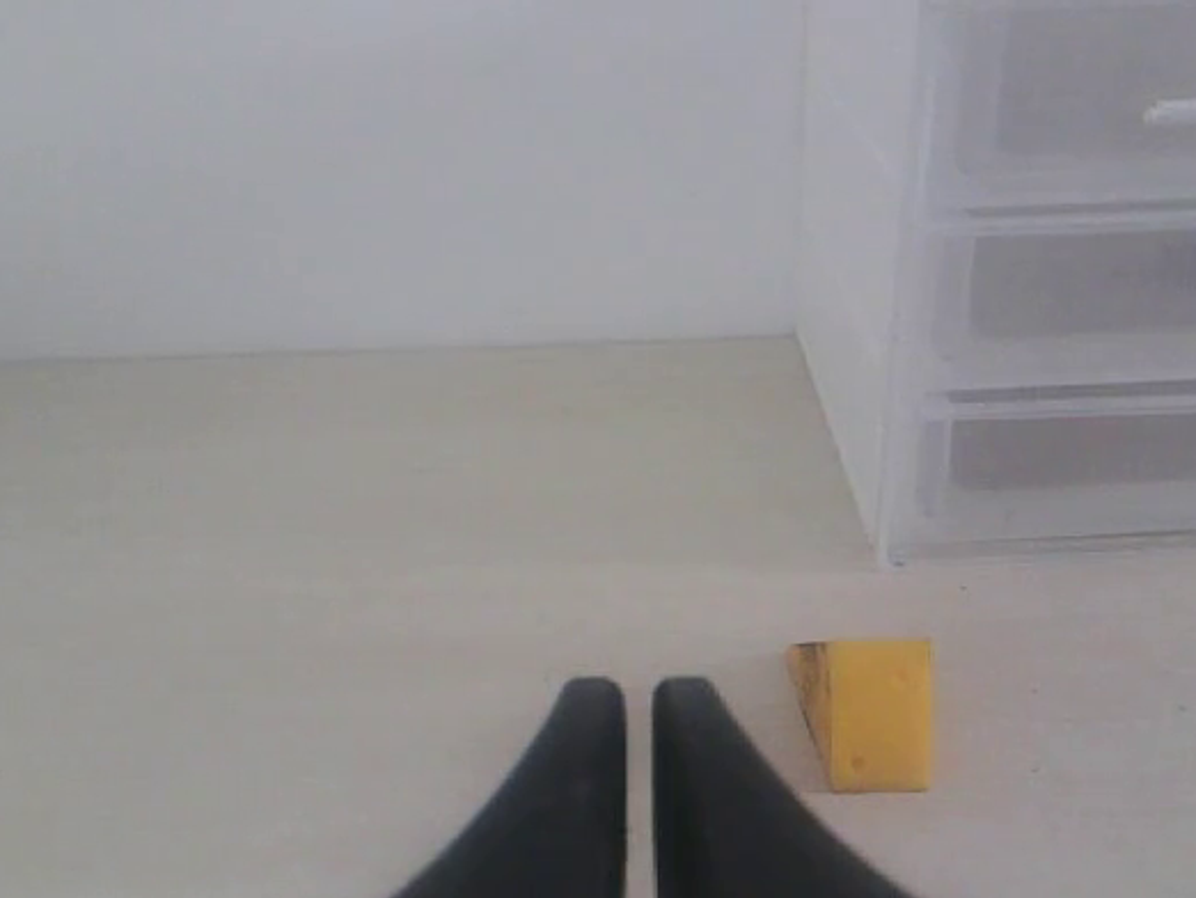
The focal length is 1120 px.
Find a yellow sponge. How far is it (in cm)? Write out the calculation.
Pixel: (862, 688)
Edges: (859, 640), (859, 791)
Size in pixels = 791 - 640 = 151 px
Real size ≈ 5.0 cm
Depth = focal length * real size / size in pixels = 1120 * 5.0 / 151 = 37.1 cm
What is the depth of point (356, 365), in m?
0.680
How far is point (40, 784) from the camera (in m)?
0.387
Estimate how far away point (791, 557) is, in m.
0.487
